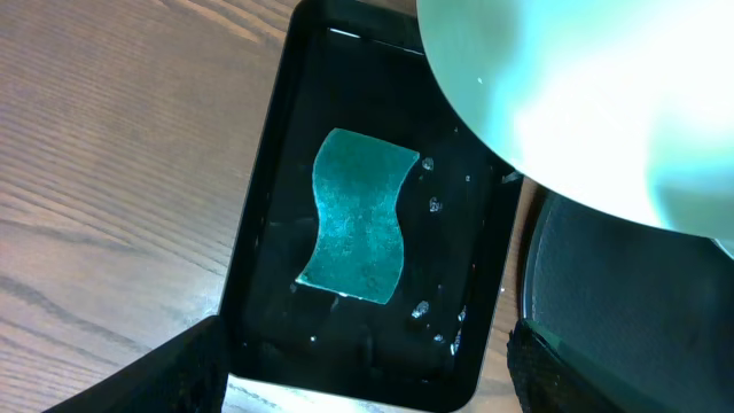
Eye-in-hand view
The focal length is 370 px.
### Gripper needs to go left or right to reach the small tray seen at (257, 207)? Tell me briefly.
The answer is left.

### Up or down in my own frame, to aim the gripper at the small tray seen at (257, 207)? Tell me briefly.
It's down.

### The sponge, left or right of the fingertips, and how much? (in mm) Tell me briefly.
Looks like 6 mm to the left.

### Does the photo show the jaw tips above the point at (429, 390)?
Yes.

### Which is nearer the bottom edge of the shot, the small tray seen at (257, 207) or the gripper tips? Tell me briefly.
The gripper tips are nearer the bottom of the shot than the small tray seen at (257, 207).

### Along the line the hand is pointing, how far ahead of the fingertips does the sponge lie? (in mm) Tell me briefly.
Approximately 188 mm.

